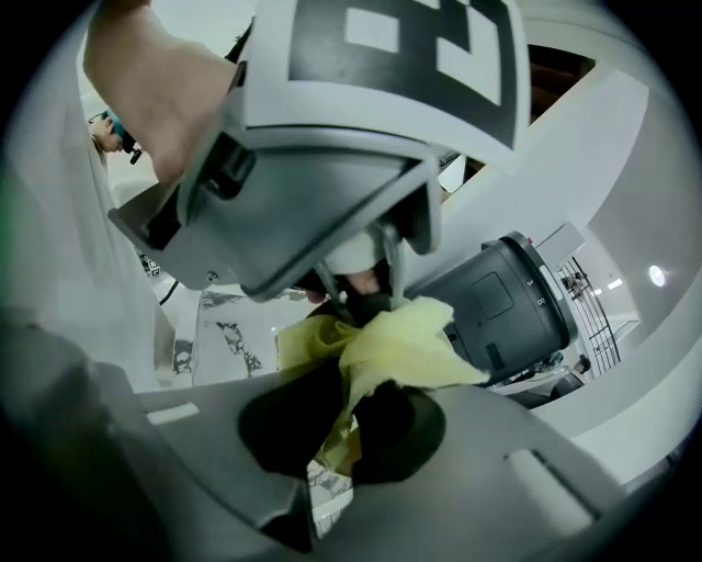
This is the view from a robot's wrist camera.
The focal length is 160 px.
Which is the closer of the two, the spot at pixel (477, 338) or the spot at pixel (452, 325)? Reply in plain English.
The spot at pixel (477, 338) is closest.
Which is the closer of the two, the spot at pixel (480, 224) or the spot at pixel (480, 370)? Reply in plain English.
The spot at pixel (480, 370) is closest.
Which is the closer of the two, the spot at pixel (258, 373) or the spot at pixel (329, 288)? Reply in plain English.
The spot at pixel (329, 288) is closest.
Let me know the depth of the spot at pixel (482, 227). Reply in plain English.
Its depth is about 27.6 in.
